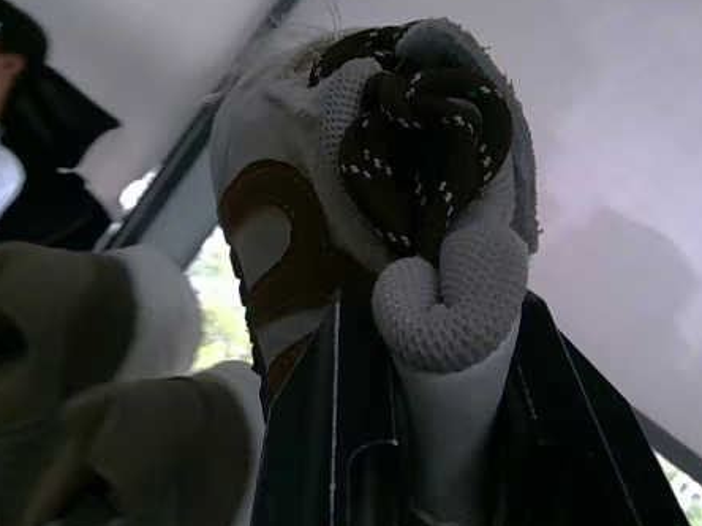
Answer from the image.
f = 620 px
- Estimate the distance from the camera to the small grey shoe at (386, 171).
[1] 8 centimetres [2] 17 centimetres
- [1] 8 centimetres
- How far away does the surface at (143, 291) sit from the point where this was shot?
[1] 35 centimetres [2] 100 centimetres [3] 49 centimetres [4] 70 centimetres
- [1] 35 centimetres
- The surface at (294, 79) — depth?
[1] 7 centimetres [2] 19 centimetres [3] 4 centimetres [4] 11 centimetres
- [4] 11 centimetres
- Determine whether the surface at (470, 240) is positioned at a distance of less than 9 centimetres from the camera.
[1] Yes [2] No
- [1] Yes
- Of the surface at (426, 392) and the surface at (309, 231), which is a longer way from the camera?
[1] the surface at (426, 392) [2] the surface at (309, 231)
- [2] the surface at (309, 231)
